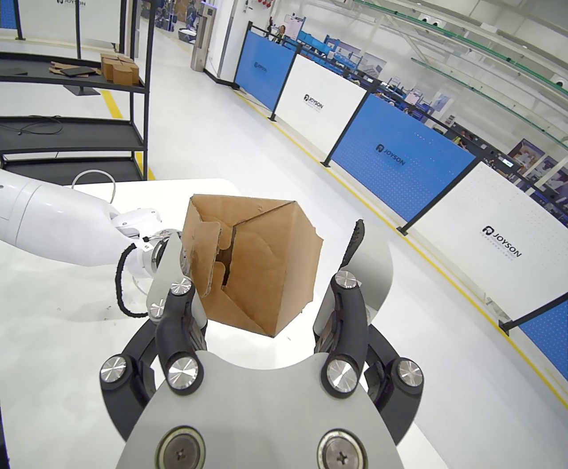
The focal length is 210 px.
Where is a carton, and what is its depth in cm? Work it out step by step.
Pixel: (253, 253)
Endpoints: (237, 327), (259, 199)
Size in pixels = sqrt((259 - 237)**2 + (327 - 199)**2) = 130 px
True size ~ 8.1 cm
Distance from the camera = focal length * true size / size in pixels = 210 * 8.1 / 130 = 13.1 cm
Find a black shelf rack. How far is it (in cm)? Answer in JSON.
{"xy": [54, 134], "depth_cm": 104.8}
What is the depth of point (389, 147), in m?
2.43
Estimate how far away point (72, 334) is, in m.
0.33
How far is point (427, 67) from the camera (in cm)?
322.6
